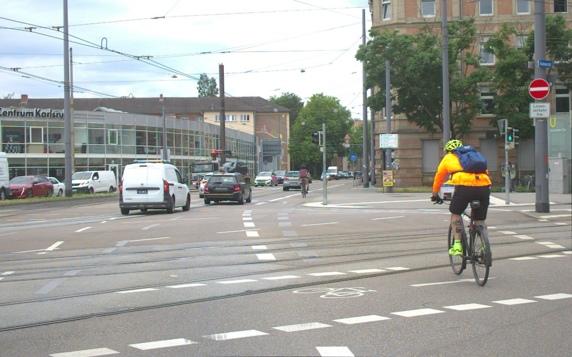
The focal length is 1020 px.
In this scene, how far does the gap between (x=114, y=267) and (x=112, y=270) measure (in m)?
0.86

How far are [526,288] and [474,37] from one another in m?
54.0

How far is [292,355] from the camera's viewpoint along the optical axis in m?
7.80

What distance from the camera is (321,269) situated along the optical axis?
548 inches

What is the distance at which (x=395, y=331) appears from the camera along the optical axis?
8929mm

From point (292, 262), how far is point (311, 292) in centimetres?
366

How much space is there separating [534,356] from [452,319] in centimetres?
169

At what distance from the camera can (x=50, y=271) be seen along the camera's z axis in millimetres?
14253

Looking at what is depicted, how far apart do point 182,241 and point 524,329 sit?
11711mm

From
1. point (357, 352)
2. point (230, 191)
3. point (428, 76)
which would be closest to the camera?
point (357, 352)

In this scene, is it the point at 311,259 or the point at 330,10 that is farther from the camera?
the point at 330,10

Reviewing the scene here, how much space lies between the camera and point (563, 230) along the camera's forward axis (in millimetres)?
22210

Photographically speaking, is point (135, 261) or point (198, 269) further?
point (135, 261)

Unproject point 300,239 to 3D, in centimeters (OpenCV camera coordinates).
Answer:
(33, 128, 2038)

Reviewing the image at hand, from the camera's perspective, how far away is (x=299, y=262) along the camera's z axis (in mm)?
14994

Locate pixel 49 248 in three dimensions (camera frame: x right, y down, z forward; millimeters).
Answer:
(-4271, 1333, 18623)

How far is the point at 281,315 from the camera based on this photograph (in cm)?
971

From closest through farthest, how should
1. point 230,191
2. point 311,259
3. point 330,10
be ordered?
1. point 311,259
2. point 330,10
3. point 230,191

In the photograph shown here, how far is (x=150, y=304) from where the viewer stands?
1049cm

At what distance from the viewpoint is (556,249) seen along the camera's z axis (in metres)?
16.9

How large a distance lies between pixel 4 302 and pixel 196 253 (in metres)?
6.30

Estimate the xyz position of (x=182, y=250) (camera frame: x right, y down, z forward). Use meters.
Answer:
(-1.76, 1.31, 17.70)

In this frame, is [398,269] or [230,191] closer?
[398,269]
